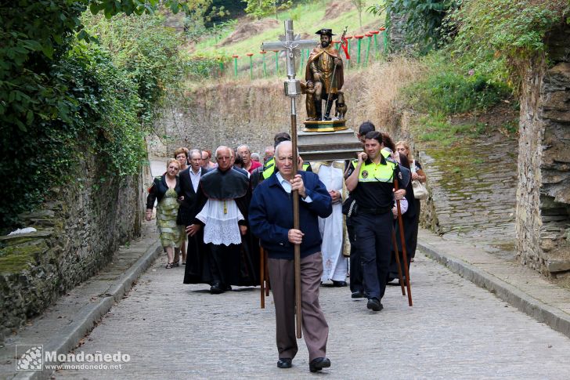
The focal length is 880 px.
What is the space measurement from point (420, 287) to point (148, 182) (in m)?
14.6

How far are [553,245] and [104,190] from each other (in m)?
7.35

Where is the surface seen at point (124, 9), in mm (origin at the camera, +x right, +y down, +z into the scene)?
(-1600, -1807, 8836)

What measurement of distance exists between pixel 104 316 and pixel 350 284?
324 cm

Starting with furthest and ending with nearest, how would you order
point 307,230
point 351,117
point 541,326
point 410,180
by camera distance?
point 351,117
point 410,180
point 541,326
point 307,230

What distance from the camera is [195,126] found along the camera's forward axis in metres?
43.9

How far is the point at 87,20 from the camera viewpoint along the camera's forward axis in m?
19.7

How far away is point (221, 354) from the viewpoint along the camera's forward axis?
27.3 ft

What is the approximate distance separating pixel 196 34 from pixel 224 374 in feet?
67.8

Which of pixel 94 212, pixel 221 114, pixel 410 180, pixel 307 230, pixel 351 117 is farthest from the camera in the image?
pixel 221 114

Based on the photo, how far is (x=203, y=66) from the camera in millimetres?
26438

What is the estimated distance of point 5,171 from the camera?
37.9 feet

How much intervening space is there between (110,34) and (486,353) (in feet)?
45.8

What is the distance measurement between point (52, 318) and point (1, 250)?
3.16ft

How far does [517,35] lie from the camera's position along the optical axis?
38.4ft

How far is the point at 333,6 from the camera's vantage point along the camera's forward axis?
59875 mm

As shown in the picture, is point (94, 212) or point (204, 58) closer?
point (94, 212)

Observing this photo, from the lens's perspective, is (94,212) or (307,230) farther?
(94,212)

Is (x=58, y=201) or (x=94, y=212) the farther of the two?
(x=94, y=212)

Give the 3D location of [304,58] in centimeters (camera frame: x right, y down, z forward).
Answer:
(90, -615, 4134)

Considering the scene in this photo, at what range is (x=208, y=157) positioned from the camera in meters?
17.3

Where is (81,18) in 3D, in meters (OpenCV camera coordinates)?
(-4.21, -3.54, 18.25)

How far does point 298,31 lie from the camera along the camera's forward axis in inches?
2172
